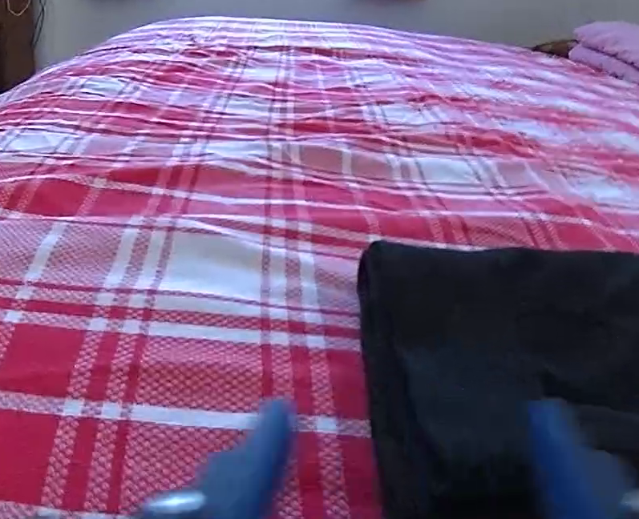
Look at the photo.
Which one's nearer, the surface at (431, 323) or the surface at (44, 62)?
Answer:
surface at (431, 323)
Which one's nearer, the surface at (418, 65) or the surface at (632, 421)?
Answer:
surface at (632, 421)
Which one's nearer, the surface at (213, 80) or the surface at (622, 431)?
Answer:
surface at (622, 431)
